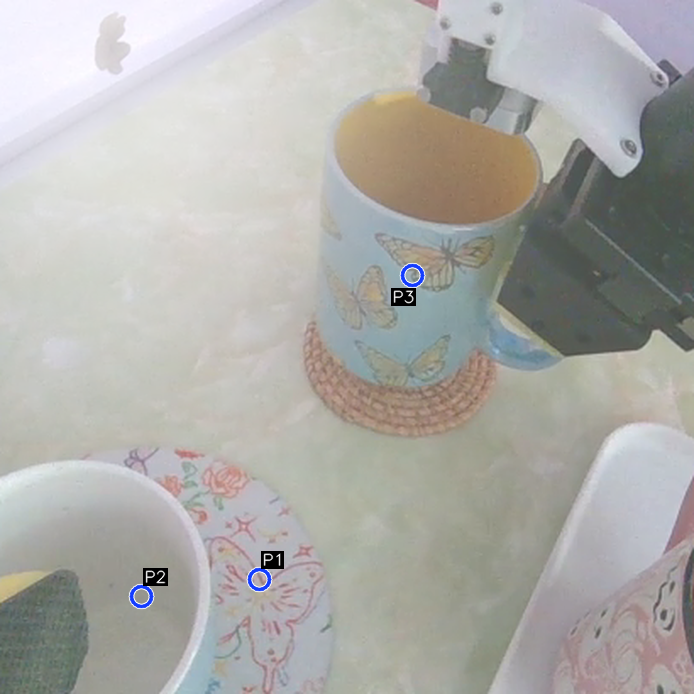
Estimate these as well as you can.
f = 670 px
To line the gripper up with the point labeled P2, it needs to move 4 in left.
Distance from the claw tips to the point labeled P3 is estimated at 7 in.
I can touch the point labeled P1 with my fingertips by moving 2 in left, 6 in down and 5 in forward.
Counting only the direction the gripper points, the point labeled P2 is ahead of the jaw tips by 5 in.
